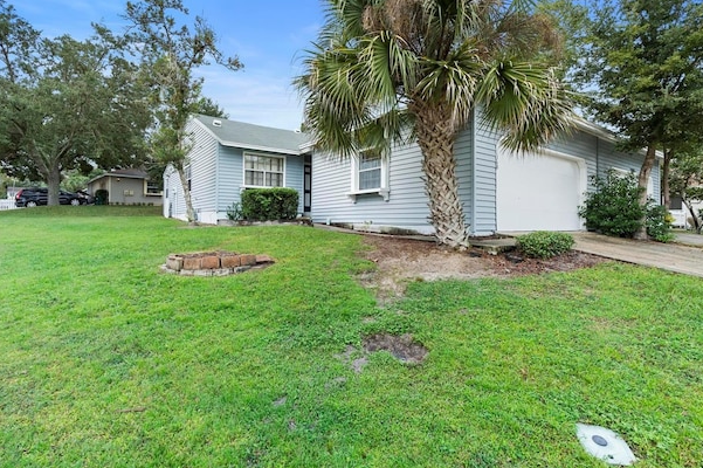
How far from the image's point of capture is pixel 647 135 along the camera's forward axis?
9.05m

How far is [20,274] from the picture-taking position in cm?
528

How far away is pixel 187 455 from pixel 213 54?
1771cm

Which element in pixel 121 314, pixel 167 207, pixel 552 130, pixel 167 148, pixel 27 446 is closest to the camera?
pixel 27 446

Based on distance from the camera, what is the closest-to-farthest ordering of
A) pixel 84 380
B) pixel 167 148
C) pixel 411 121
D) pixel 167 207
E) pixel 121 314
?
pixel 84 380
pixel 121 314
pixel 411 121
pixel 167 148
pixel 167 207

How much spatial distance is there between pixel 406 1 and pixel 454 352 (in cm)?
498

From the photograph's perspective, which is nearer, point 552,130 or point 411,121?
point 552,130

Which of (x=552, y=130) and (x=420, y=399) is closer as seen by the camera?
(x=420, y=399)

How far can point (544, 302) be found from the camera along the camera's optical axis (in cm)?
413

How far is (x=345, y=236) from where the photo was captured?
8.09 meters

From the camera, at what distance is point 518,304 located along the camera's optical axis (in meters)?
4.03

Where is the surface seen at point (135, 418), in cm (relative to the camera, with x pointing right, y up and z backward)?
(-142, -121, -227)

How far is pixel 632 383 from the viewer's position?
2627 millimetres

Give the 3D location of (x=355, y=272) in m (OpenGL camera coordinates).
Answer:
(0.06, -0.58, -5.28)

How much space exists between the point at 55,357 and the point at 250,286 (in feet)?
6.83

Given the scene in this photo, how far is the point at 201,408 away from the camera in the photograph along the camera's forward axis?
7.73 ft

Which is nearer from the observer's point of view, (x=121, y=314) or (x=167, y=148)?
(x=121, y=314)

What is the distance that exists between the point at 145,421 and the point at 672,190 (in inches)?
957

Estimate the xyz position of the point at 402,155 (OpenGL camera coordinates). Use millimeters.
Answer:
(1367, 2097, -9069)

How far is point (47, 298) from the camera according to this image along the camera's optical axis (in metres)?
4.24

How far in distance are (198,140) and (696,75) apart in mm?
16085

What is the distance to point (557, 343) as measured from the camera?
318 cm

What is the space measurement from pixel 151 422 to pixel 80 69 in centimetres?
2586
